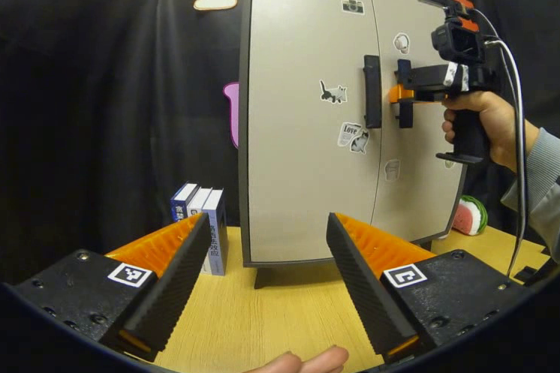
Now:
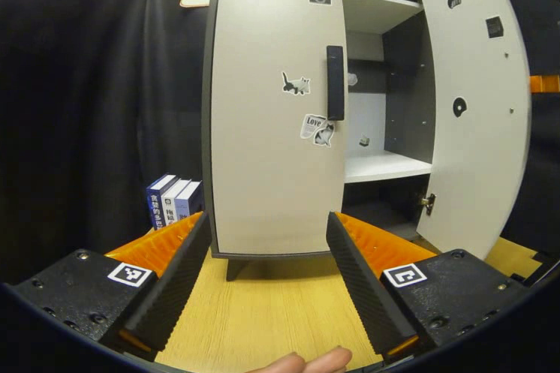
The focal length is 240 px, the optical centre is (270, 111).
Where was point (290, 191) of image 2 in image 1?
[325, 198]
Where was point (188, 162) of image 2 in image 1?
[201, 171]
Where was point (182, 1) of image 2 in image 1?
[196, 4]
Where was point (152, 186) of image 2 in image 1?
[176, 196]
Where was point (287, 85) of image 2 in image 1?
[325, 94]
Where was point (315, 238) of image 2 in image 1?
hidden
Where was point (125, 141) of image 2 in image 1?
[138, 148]
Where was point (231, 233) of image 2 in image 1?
[263, 241]
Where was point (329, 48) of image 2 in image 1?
[367, 57]
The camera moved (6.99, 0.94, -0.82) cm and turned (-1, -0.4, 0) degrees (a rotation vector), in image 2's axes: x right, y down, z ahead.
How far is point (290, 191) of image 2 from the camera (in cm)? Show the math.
Same point in image 1: (325, 198)
Lens distortion: too large to triangulate
Depth ≈ 43.1 cm
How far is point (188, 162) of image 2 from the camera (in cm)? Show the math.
Same point in image 1: (201, 171)
Lens distortion: too large to triangulate
Depth ≈ 86.0 cm
